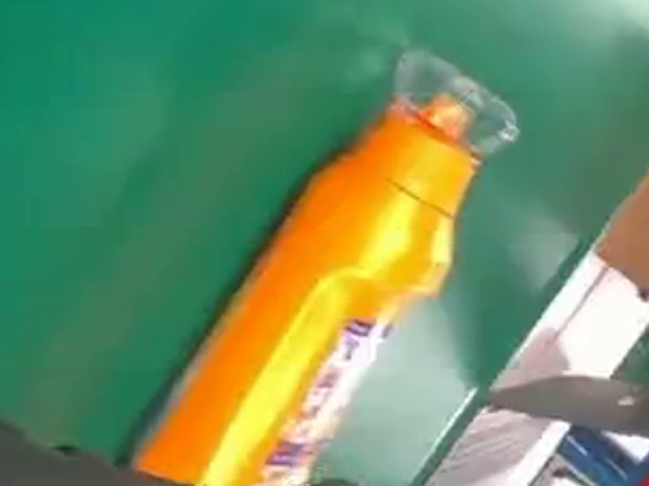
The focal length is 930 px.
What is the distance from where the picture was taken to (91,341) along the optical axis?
0.38 m

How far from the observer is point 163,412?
0.45 meters

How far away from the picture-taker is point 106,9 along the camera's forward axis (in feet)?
0.97

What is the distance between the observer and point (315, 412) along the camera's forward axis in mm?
427

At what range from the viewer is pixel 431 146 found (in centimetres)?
40.5

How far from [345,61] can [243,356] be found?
134 millimetres

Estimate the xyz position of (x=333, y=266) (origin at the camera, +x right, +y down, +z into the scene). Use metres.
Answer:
(0.005, 0.011, 0.402)

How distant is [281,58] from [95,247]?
9.9cm

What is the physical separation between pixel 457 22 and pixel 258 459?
0.23 m

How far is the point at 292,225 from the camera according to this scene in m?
0.42

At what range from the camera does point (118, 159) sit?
33.6 centimetres

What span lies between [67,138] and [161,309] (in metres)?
0.11

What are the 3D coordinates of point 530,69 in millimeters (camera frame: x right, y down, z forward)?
(121, -101, 538)

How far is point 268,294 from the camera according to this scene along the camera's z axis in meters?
0.41

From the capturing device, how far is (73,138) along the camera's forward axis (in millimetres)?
316

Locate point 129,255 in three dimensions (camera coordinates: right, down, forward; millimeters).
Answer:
(-72, 6, 371)
